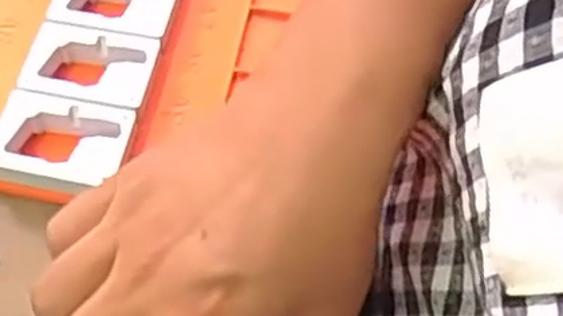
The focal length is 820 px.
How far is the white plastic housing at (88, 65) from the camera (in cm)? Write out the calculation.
Endpoints: (28, 53), (152, 75)
True span ≈ 5.8 cm
Span in pixels = √((152 - 28)² + (75 - 53)²) = 126 px
Depth = focal length × true span / span in pixels = 820 × 5.8 / 126 = 37.7 cm
